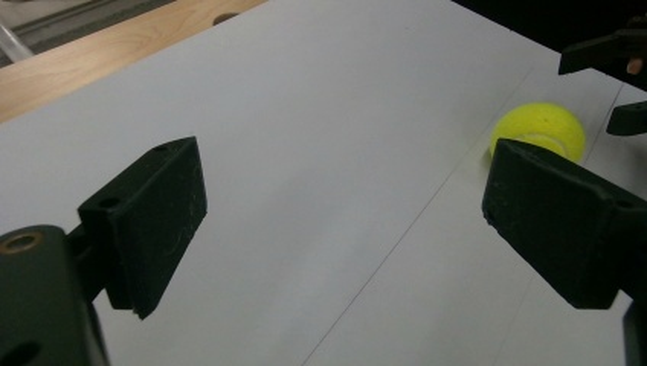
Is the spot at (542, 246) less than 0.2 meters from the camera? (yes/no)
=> Yes.
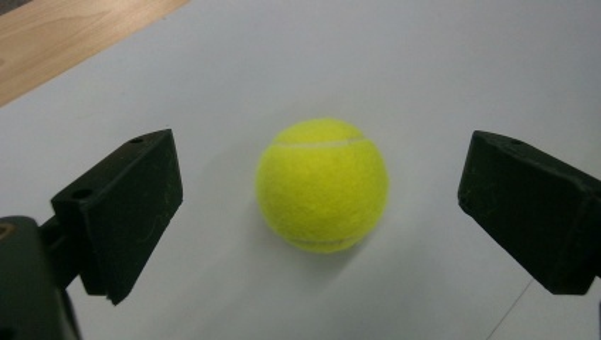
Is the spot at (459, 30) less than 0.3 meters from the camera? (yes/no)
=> Yes.
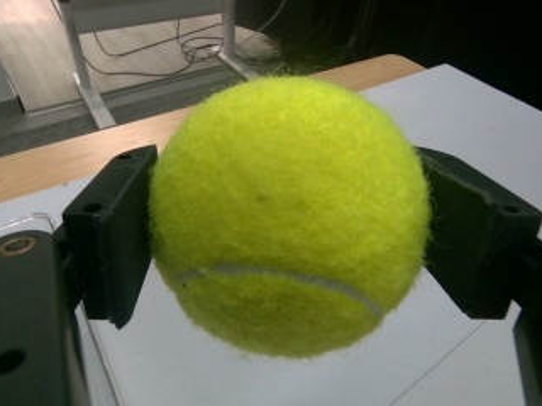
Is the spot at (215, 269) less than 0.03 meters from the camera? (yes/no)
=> No.
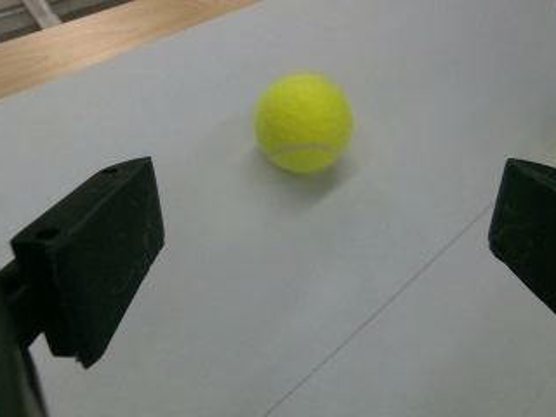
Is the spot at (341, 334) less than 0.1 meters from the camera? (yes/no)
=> No.
